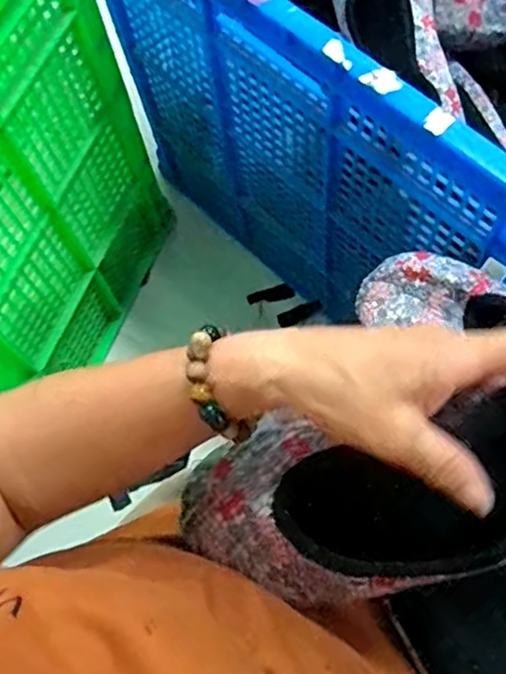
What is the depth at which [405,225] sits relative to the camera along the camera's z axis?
26.44 inches

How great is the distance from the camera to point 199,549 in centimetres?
37.1

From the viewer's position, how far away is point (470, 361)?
0.906 ft

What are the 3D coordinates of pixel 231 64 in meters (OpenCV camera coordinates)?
(-0.021, -0.287, 0.693)

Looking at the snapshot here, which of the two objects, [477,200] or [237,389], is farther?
[477,200]

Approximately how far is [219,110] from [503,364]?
0.609m

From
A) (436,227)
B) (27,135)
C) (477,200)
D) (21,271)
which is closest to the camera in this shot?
(477,200)

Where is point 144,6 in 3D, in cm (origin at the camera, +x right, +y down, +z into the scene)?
(-12.3, -38.1, 76.5)

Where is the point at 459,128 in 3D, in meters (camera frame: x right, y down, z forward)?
(0.158, -0.160, 0.490)

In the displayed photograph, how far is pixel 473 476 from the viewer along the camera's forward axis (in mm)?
283

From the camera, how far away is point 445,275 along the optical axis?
503mm

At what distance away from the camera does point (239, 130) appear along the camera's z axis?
788 millimetres

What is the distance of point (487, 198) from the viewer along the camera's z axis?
52.8cm

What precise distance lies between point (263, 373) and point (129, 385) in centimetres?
8.2

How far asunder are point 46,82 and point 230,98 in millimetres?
194

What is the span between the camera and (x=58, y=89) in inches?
28.05

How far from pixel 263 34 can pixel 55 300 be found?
426 millimetres

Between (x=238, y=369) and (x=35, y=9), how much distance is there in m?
0.501

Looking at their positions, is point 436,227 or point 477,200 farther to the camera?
point 436,227

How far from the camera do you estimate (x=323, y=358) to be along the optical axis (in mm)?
290

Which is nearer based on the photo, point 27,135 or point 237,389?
point 237,389

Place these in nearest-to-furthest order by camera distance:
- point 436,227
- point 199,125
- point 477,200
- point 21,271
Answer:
point 477,200, point 436,227, point 21,271, point 199,125

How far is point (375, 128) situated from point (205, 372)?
1.207 ft
